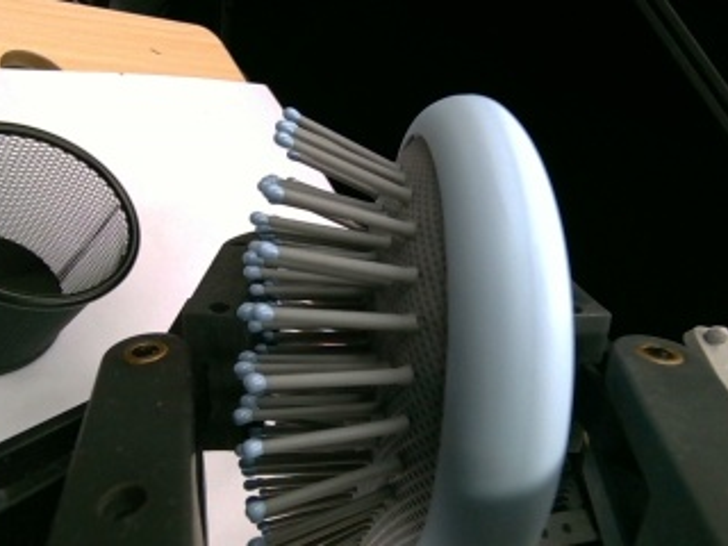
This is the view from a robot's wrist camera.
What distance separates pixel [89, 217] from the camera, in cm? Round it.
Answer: 25 cm
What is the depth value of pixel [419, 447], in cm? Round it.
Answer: 7 cm
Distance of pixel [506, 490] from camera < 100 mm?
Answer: yes
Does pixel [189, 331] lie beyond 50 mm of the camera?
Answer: yes
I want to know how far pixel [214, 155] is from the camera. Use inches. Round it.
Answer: 17 in
